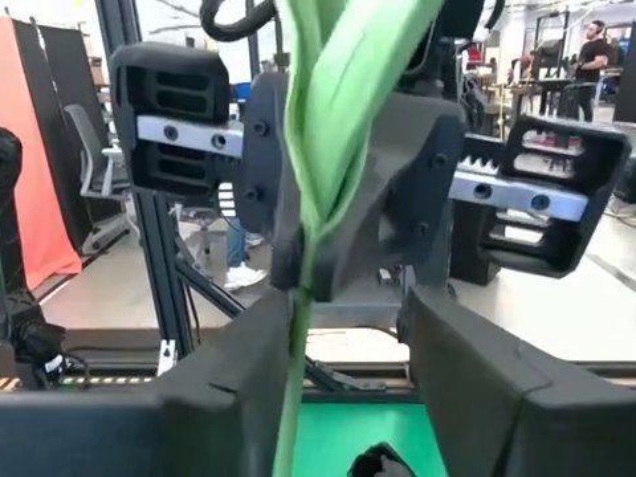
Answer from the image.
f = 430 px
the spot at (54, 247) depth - 3.06 meters
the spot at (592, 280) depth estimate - 2.59 meters
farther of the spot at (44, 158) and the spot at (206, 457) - the spot at (44, 158)
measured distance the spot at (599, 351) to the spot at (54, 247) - 3.42 meters
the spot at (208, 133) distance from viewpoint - 0.16 meters
